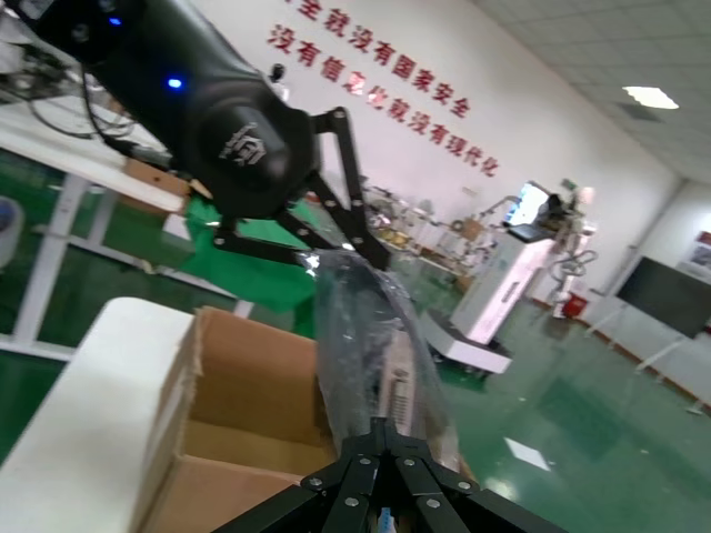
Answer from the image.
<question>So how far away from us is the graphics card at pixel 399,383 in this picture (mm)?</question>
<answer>The camera is 167 mm from the graphics card at pixel 399,383.</answer>
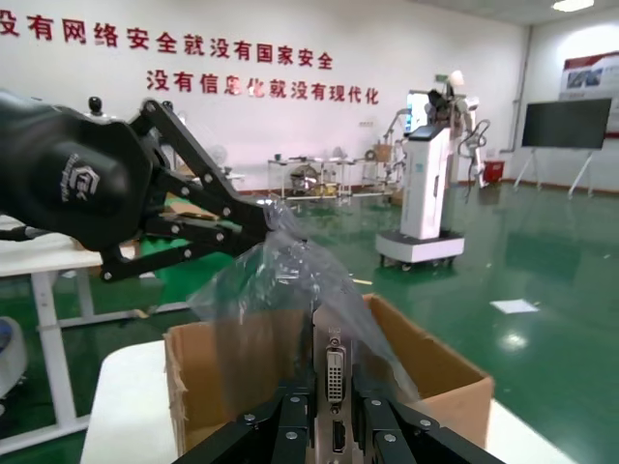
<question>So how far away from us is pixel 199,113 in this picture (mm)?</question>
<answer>The camera is 5257 mm from pixel 199,113.</answer>
